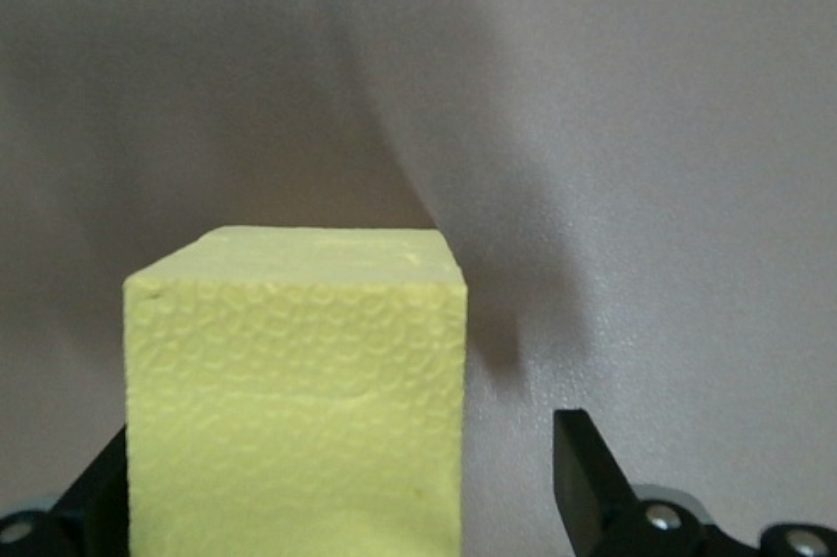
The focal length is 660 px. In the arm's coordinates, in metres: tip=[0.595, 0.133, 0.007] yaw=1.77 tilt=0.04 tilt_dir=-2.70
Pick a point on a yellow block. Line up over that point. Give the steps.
Yellow block: at (297, 408)
Going straight down, the gripper lands at: (362, 420)
Gap right in the picture ≈ -0.005 m
Gap up in the picture ≈ 0.029 m
Picture right, in the arm's axes = (cos(yaw), sin(yaw)) = (cos(1.77), sin(1.77)) = (-0.198, 0.980)
Picture up, in the arm's axes = (-sin(yaw), cos(yaw)) = (-0.980, -0.198)
Move = gap right × picture right + gap up × picture up = -0.005 × (-0.198, 0.980) + 0.029 × (-0.980, -0.198) = (-0.027, -0.011) m
New position = tip + move = (0.595, 0.133) + (-0.027, -0.011) = (0.568, 0.122) m
Length of the move = √((-0.027)² + (-0.011)²) = 0.029 m
Lined up already (within 0.02 m)? 0.029 ≥ 0.02, so no
